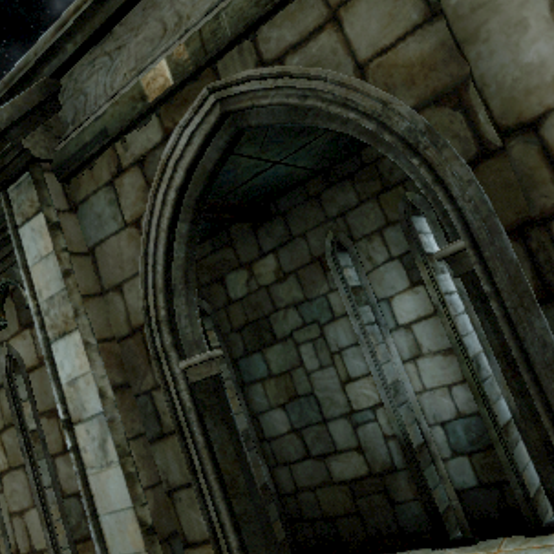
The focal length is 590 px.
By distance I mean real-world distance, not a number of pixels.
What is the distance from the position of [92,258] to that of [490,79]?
297 cm

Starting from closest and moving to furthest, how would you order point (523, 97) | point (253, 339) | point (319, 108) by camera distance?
point (523, 97)
point (319, 108)
point (253, 339)

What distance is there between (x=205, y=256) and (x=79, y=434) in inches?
158

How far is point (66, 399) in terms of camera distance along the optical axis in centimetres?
417

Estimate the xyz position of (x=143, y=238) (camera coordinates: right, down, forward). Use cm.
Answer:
(-88, -25, 379)

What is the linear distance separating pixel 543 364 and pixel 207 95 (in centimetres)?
232

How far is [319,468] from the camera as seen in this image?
7.08 m

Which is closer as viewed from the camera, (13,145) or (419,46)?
(419,46)

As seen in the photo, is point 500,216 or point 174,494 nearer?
point 500,216

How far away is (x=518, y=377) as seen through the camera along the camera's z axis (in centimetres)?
275

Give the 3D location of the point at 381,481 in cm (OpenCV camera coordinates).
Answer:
(115, 229, 667)

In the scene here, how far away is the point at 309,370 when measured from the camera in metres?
7.08

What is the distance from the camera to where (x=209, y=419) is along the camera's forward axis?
12.3 ft

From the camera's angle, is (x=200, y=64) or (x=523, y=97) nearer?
(x=523, y=97)

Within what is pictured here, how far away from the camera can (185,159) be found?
3629 millimetres

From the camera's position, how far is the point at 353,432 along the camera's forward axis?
6817 millimetres

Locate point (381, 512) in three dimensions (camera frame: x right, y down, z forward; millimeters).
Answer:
(1154, 2648, 6688)

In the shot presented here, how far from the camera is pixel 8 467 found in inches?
210

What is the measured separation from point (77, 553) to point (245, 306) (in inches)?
139

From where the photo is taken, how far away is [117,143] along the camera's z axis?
4.01 metres

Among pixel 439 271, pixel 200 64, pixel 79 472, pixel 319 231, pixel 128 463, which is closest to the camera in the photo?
pixel 200 64

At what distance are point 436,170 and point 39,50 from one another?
329 centimetres

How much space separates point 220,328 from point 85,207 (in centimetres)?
379
